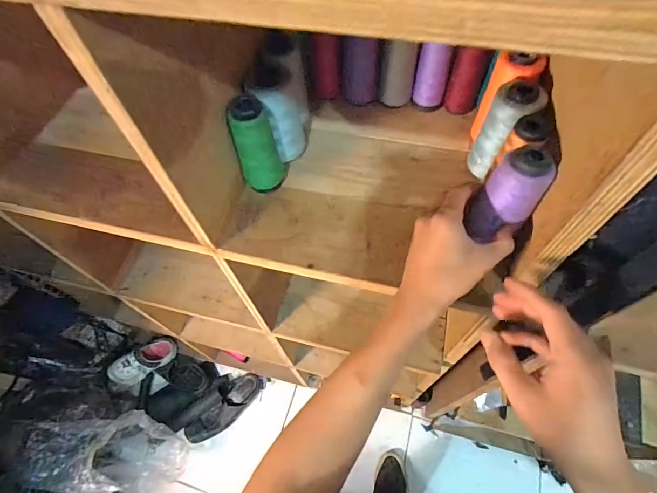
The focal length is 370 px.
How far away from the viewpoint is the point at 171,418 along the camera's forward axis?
4.221ft

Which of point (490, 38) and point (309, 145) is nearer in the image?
point (490, 38)

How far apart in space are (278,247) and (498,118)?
0.890 feet

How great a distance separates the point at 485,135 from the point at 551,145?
78 millimetres

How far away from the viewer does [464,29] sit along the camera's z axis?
0.153m

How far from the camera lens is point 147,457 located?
1147 millimetres

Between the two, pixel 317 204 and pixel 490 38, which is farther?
pixel 317 204

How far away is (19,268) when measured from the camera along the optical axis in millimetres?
969

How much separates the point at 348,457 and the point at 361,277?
171 millimetres

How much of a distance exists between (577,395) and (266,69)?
0.417m

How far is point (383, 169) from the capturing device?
47.5cm

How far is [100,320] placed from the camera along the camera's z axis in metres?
1.261

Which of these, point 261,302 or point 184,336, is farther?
point 184,336

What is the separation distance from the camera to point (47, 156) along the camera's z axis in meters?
0.555

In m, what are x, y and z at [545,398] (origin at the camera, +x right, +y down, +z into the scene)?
(0.152, 0.107, 0.257)

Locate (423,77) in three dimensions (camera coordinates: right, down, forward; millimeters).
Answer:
(127, -227, 491)

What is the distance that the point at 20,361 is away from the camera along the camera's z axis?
105.8 cm

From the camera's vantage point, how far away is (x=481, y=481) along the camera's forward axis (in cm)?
105.7

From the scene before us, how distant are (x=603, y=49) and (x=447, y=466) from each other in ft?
4.118

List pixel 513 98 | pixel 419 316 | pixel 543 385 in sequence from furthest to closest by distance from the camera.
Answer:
pixel 513 98
pixel 419 316
pixel 543 385

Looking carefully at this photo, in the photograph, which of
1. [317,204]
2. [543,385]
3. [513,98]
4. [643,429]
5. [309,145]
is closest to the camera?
[543,385]

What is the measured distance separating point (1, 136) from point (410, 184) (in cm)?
56.4

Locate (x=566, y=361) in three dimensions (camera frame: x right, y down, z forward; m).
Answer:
(0.167, 0.081, 0.256)
